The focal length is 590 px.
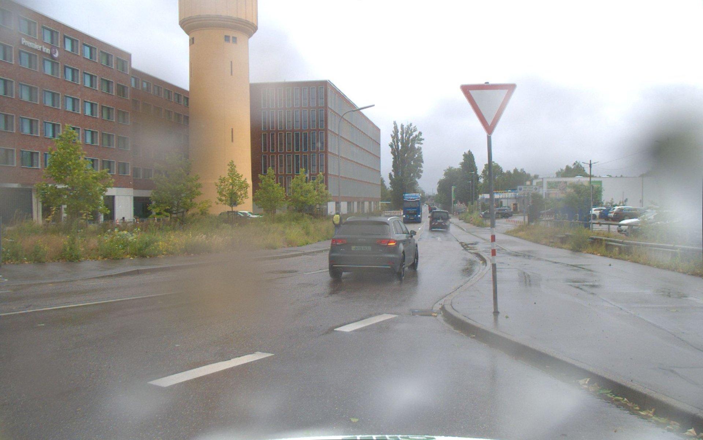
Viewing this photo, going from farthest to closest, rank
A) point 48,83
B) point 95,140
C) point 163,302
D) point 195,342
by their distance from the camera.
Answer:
1. point 95,140
2. point 48,83
3. point 163,302
4. point 195,342

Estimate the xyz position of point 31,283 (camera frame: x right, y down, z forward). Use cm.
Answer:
(-896, 177, 1625)

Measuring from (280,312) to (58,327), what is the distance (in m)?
2.97

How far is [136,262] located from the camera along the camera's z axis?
18.8 meters

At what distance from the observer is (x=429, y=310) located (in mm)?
9401

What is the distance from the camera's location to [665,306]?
8.40 m

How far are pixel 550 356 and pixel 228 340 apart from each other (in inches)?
142

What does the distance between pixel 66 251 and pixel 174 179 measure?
73.3ft

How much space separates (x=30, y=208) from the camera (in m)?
46.8

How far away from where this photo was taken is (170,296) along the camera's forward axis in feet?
35.2

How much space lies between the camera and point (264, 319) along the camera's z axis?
827 centimetres

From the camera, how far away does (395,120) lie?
8759 mm

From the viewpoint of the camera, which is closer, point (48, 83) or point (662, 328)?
point (662, 328)

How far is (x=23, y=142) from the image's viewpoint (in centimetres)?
5618

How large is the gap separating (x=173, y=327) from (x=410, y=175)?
3.92 m

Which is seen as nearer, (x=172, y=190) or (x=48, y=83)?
(x=172, y=190)

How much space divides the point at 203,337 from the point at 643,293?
7225mm

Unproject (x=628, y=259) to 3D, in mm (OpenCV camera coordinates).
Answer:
(7827, 1169, 17044)

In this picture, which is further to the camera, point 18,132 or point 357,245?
point 18,132

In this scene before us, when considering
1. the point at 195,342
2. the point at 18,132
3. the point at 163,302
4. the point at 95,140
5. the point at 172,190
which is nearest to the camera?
the point at 195,342

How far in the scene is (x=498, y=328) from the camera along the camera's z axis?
788 cm

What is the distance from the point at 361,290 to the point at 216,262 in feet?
27.0

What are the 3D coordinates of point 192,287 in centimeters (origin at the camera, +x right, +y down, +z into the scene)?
(-331, 136, 1187)
